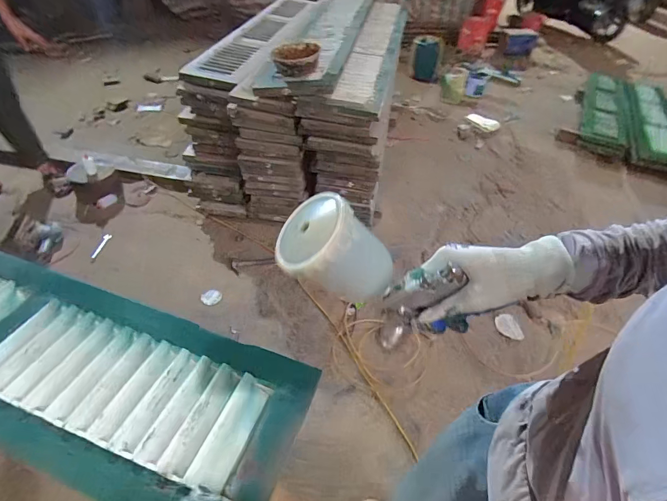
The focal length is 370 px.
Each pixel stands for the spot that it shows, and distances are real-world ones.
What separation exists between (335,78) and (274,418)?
1404mm

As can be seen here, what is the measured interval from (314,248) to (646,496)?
264mm

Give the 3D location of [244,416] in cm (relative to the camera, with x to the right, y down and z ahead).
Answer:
(-14.1, 26.3, 58.8)

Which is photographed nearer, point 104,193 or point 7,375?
point 7,375

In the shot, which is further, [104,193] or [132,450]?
[104,193]

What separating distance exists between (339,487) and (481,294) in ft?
3.446

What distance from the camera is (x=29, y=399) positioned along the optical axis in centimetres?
57.6

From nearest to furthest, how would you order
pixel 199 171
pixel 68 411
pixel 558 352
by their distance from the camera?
pixel 68 411, pixel 558 352, pixel 199 171

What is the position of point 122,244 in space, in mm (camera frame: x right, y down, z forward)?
(-1137, -33, 1992)

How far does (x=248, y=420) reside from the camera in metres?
0.585

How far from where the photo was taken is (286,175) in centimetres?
180.2

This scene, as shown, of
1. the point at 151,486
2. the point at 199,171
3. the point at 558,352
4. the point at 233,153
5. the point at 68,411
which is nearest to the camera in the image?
the point at 151,486

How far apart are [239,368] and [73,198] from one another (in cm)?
205.0

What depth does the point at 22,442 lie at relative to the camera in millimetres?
536

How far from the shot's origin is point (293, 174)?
179.1cm

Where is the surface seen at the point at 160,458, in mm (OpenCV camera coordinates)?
(-247, 296, 527)

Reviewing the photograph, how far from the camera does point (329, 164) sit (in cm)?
169.5

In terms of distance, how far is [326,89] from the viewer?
148.6 centimetres

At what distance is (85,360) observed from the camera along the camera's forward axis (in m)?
0.628

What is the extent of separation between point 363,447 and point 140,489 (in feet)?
2.940

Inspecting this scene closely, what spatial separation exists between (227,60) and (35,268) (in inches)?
57.02

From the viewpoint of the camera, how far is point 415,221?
2108mm
